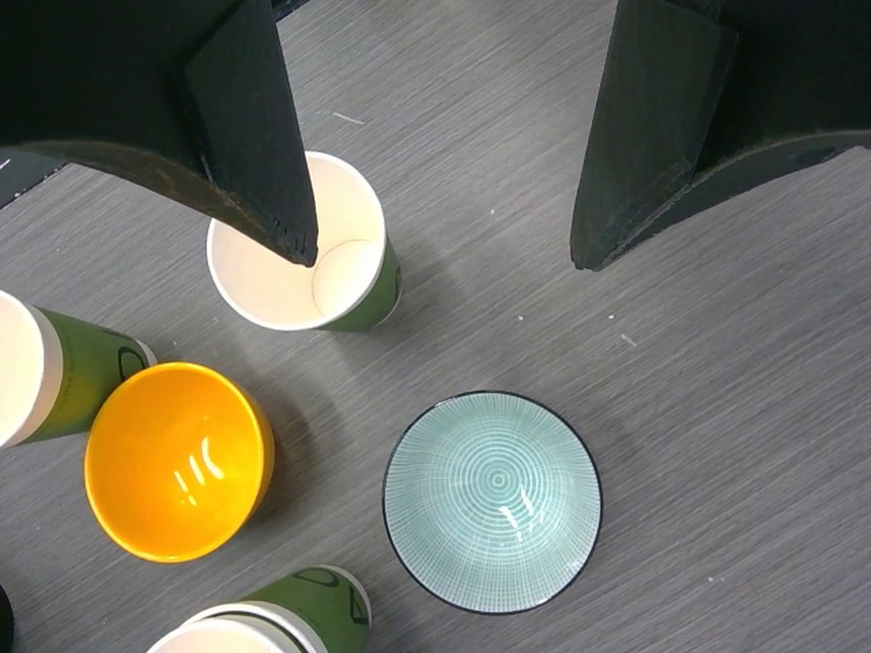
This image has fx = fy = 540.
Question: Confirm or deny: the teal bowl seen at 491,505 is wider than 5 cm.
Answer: yes

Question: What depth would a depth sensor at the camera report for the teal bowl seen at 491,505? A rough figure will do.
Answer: roughly 32 cm

